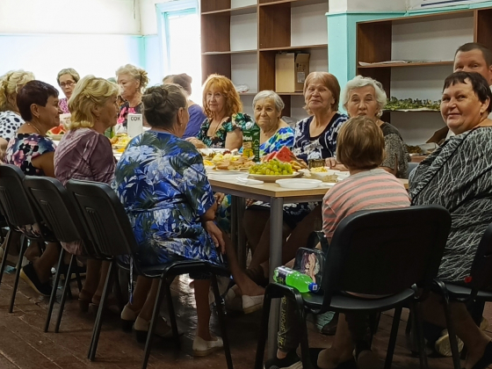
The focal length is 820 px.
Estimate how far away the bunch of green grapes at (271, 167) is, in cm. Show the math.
Edge pixels: (248, 169), (293, 169)
Actual size ~ 21.1 cm
Size in the image = 293 - 248 = 45 px
Depth = focal length * actual size / size in the image = 820 * 21.1 / 45 = 384.5 cm
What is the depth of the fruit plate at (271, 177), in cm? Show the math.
Edge pixels: (247, 177), (301, 175)
Actual size ~ 24.6 cm
Size in the image = sqrt((301 - 247)**2 + (177 - 175)**2) = 54 px
Depth = focal length * actual size / size in the image = 820 * 24.6 / 54 = 373.6 cm
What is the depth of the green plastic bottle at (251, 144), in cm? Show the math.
Edge pixels: (253, 122), (253, 161)
Actual size ~ 23.6 cm
Size in the image = 161 - 122 = 39 px
Depth = focal length * actual size / size in the image = 820 * 23.6 / 39 = 496.2 cm
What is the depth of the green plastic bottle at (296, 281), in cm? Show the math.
Edge pixels: (274, 270), (318, 290)
Actual size ~ 17.3 cm
Size in the image = sqrt((318 - 274)**2 + (290 - 270)**2) = 48 px
Depth = focal length * actual size / size in the image = 820 * 17.3 / 48 = 295.5 cm
